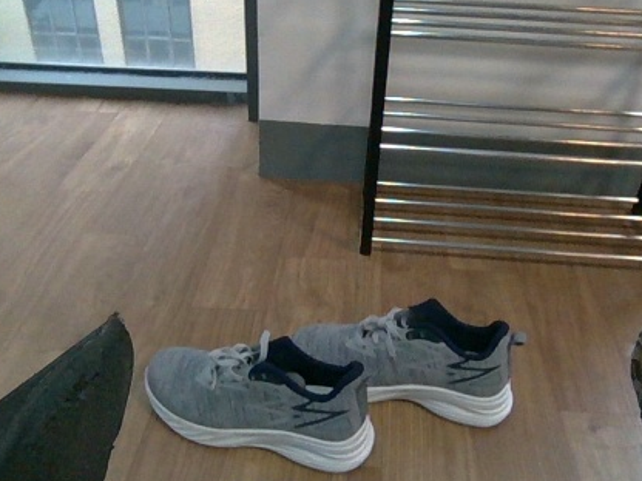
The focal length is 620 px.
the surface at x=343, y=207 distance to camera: 106.0 centimetres.
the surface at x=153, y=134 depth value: 133.0 centimetres.
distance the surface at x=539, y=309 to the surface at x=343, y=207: 37.0 centimetres.
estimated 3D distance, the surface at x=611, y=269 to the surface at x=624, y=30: 34.9 centimetres.
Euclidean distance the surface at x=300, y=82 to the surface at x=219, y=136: 38.2 centimetres.
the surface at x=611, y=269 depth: 91.4 centimetres.
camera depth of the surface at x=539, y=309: 84.4 centimetres.
